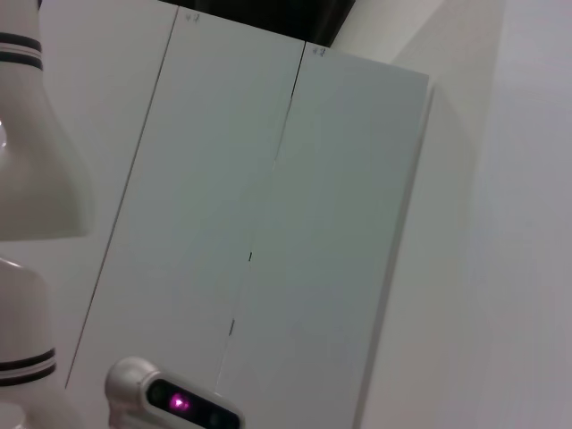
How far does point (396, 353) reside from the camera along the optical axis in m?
1.287

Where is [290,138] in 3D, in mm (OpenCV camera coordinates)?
(-6, -214, 1488)

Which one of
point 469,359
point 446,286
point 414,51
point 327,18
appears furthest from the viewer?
point 327,18

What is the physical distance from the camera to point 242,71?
1.501 meters

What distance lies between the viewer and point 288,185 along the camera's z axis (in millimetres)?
1473

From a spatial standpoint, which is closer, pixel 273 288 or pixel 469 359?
pixel 469 359

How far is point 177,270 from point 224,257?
0.128 meters

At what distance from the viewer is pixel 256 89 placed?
4.913ft

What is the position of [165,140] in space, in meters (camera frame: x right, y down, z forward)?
(-0.341, -0.205, 1.465)

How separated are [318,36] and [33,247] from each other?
7.953ft

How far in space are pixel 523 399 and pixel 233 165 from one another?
3.079 ft

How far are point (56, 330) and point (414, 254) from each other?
0.930 metres

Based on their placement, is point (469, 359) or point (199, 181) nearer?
point (469, 359)

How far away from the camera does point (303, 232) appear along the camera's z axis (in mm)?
1461

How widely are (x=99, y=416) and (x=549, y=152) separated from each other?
1204mm

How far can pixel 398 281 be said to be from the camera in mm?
1402

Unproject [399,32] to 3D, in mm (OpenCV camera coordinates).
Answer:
(383, -659, 1949)

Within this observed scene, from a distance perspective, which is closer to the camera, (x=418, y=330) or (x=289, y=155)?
(x=418, y=330)

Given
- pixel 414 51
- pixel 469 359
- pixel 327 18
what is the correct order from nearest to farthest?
pixel 469 359, pixel 414 51, pixel 327 18

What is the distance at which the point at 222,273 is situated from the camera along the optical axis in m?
1.435

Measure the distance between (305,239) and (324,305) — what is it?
7.15 inches

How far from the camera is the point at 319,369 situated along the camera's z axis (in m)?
1.422

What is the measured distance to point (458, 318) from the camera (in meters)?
0.995
